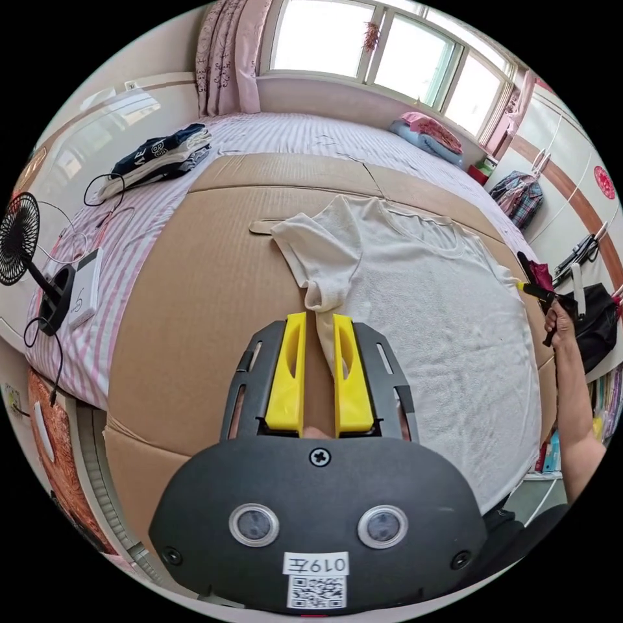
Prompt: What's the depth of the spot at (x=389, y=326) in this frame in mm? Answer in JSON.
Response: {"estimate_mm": 235}

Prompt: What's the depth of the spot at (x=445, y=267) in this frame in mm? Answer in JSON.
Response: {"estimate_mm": 310}

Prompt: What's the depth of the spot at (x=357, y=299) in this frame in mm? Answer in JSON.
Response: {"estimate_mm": 246}

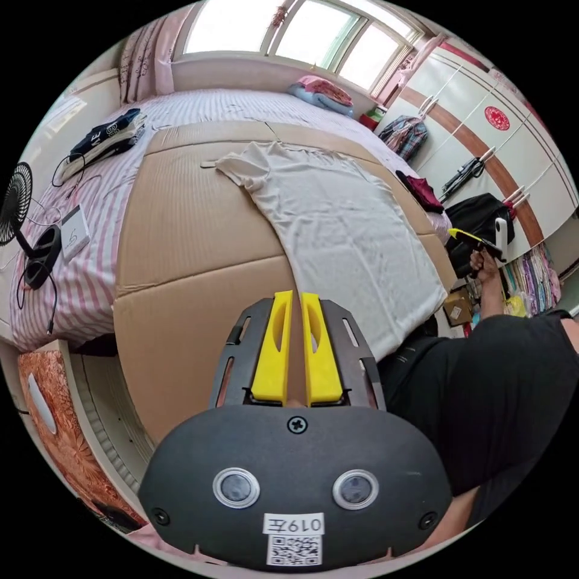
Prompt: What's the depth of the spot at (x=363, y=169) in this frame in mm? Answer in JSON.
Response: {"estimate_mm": 604}

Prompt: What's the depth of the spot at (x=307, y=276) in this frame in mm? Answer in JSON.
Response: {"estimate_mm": 319}

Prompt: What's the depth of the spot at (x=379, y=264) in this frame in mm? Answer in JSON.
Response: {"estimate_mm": 399}

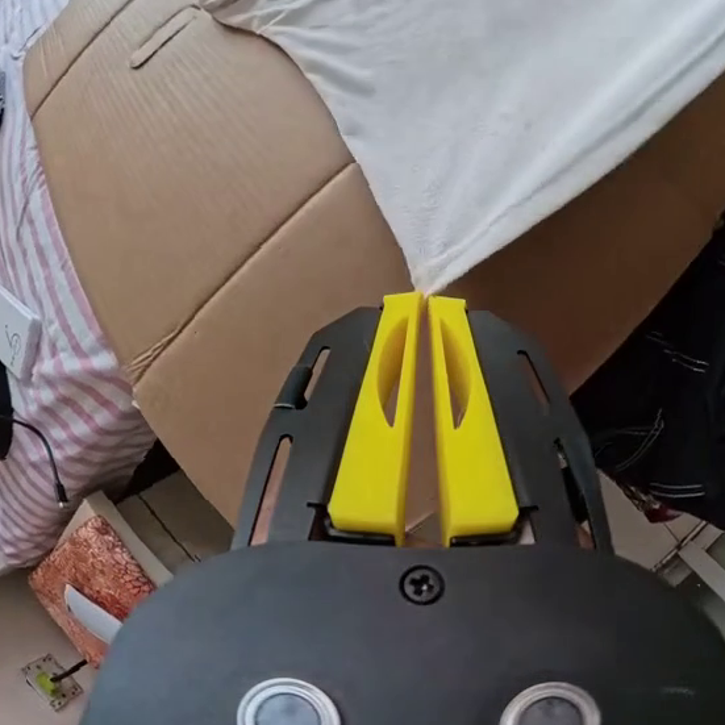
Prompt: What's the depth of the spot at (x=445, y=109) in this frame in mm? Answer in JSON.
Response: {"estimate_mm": 257}

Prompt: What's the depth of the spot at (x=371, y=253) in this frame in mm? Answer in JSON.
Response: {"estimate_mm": 279}

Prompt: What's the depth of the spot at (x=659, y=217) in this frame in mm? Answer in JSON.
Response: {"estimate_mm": 226}

